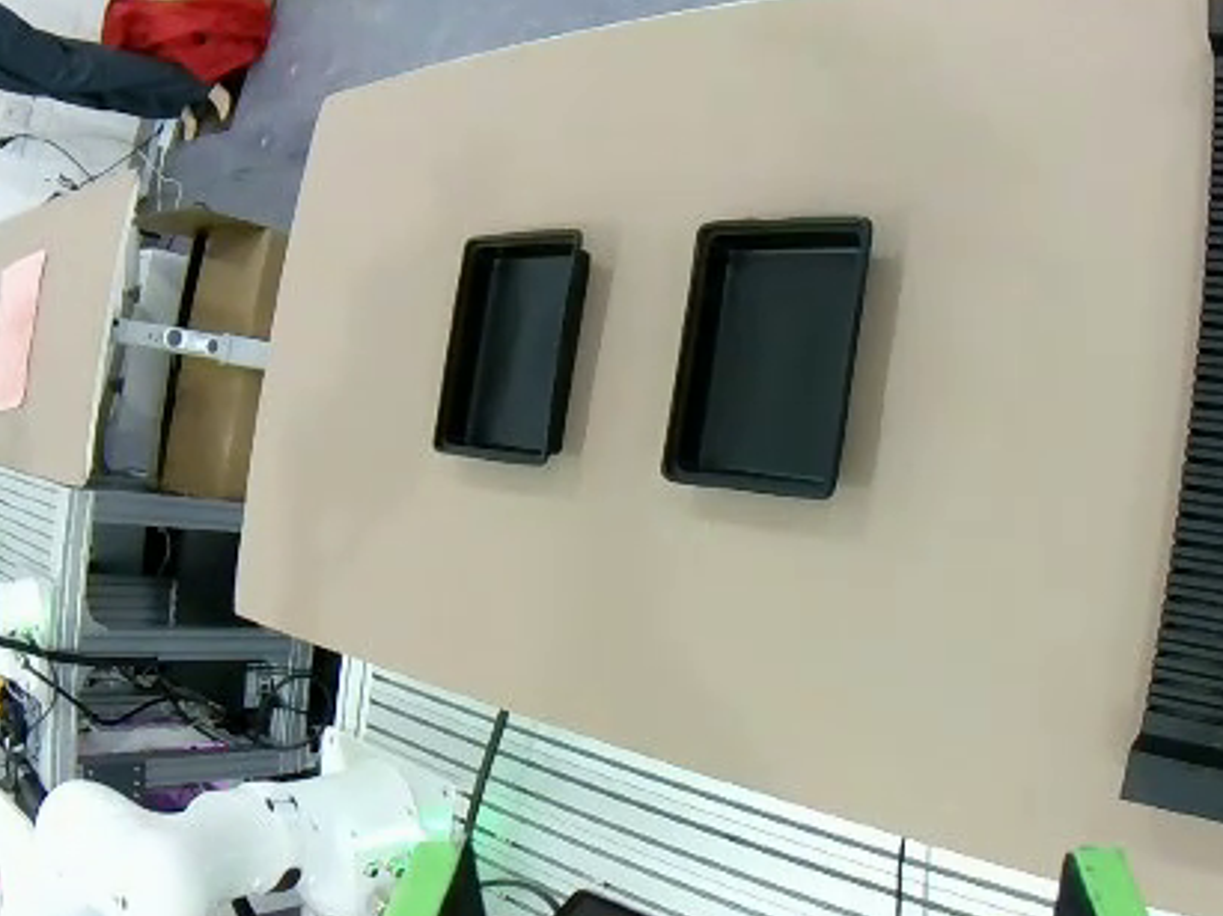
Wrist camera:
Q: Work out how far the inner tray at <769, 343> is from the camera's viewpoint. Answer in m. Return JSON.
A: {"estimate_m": 0.746}
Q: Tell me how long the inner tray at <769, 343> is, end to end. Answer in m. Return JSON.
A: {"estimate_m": 0.190}
